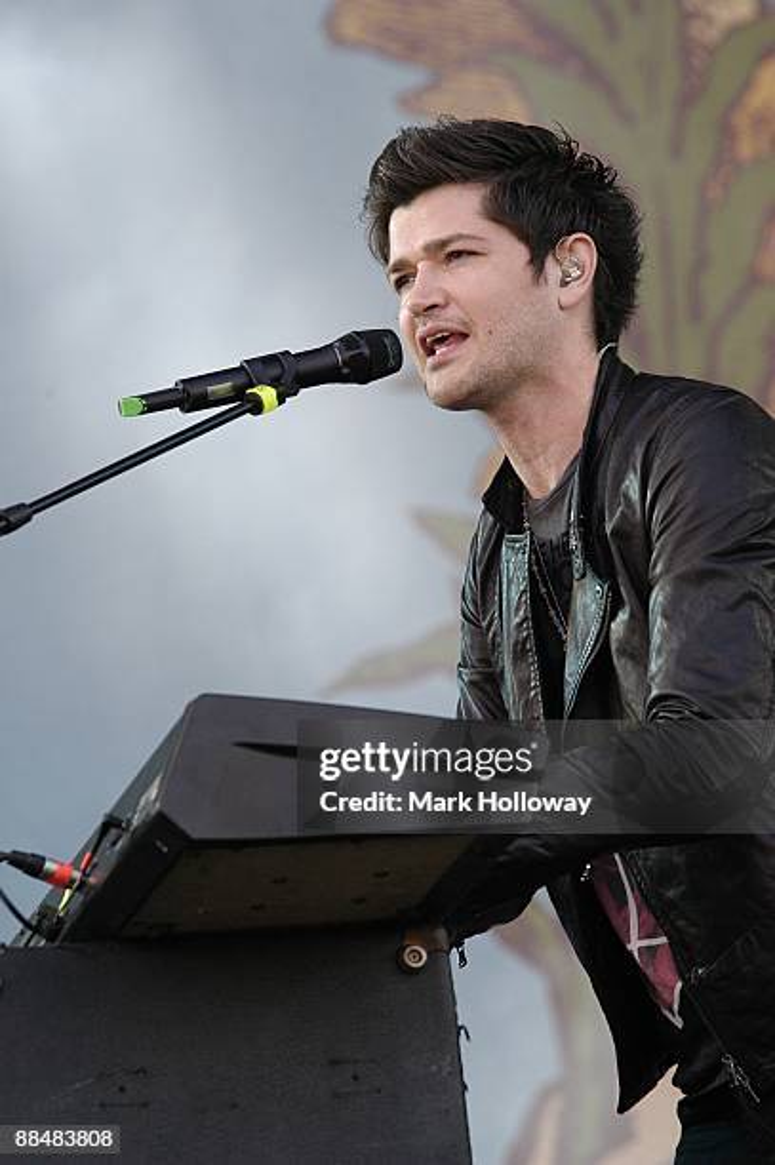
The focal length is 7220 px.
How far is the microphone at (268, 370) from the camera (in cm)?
661.6
